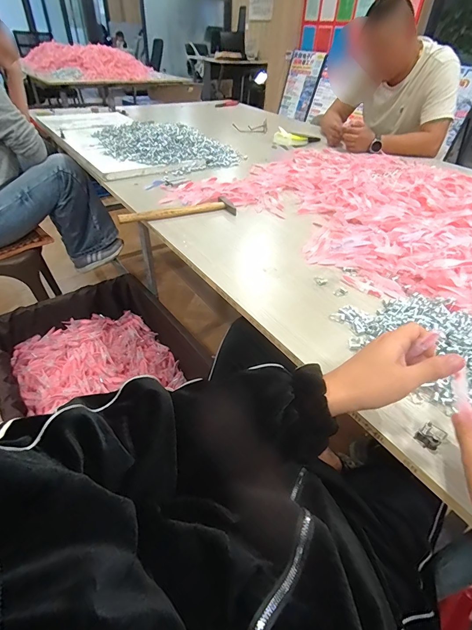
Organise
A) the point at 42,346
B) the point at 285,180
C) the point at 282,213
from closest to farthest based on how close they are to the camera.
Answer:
the point at 282,213
the point at 285,180
the point at 42,346

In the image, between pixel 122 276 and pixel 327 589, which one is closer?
pixel 327 589

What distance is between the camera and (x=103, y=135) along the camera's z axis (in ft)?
3.785

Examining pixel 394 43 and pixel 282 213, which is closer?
pixel 282 213

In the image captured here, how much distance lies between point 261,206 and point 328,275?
318 millimetres

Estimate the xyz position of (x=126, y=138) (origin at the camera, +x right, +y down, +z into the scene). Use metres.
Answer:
(-0.355, -0.570, 1.081)

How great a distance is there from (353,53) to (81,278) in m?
1.694

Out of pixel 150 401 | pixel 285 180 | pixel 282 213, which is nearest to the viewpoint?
pixel 150 401

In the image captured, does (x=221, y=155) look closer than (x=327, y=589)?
No

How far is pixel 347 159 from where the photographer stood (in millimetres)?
1144

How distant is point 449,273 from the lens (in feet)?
1.898

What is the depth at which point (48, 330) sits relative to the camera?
3.544 feet

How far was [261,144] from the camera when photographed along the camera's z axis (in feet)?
4.784

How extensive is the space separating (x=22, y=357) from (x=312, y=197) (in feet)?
3.189

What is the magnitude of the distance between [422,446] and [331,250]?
0.416 m

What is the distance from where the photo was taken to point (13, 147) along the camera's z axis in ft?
3.556

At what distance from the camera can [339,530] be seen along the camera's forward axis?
0.342 metres

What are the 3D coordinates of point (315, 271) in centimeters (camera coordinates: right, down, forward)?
(15.1, -8.3, 63.1)

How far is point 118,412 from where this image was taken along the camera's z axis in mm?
349

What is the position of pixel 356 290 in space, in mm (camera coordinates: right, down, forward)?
(212, -43, 588)

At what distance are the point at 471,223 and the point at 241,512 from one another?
0.768m

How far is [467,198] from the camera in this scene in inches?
30.20

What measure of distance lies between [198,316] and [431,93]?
128.4 cm
